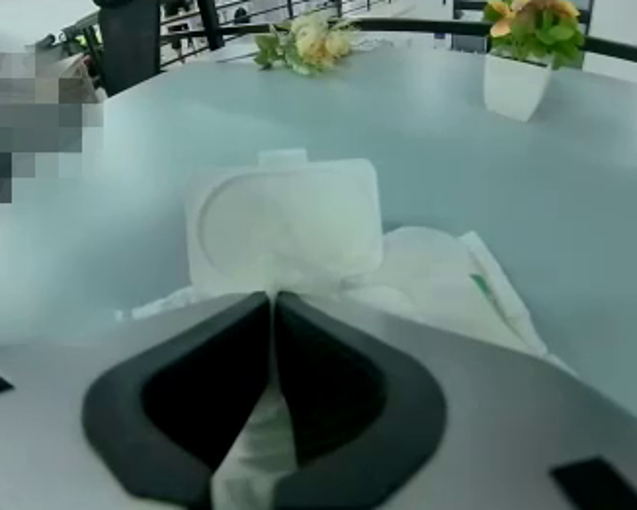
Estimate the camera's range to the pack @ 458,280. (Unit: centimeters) The z-distance from the camera to the pack @ 458,280 is 14 centimetres.
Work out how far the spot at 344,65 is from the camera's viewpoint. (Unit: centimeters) Measured from the camera, the spot at 344,65 is 43 centimetres away.
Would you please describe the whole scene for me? A gripper with dark fingertips is reaching over a pale blue-grey table, holding something whitish between its tips. In front of it is a white pack with its plastic lid flipped open, and artificial-looking flowers and greenery stand towards the far side of the table. Part of the left side of the picture is pixelated, and dark chairs or railings can be seen in the background.
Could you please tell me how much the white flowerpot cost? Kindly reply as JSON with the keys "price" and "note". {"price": null, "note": "The price of the flowerpot can't be told from the photo."}
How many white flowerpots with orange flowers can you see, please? Just one.
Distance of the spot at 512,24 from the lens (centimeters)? The depth of the spot at 512,24 is 20 centimetres.
